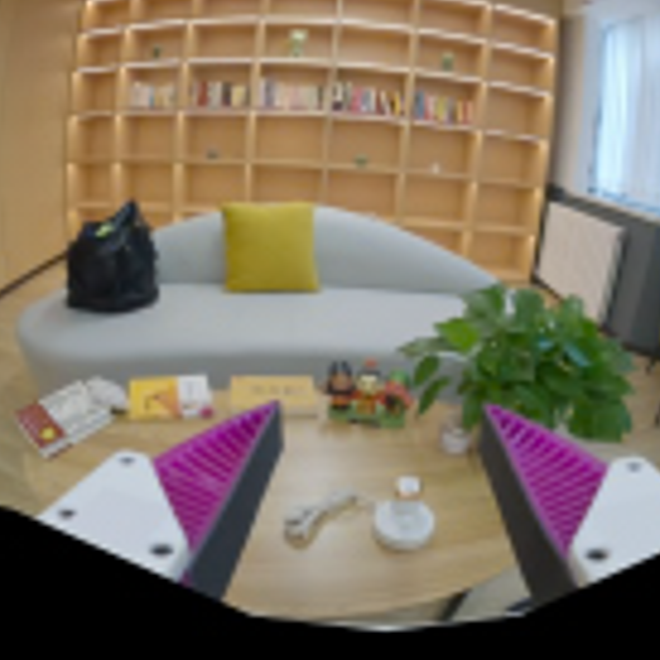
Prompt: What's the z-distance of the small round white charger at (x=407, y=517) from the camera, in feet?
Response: 2.1 feet

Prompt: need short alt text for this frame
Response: Gripper over a cluttered coffee table

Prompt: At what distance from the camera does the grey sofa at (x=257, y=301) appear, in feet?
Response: 5.4 feet

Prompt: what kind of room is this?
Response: A lounge or living area

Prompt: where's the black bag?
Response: The black bag is on the left end of the sofa.

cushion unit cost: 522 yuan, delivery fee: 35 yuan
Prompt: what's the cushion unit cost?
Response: 522 yuan

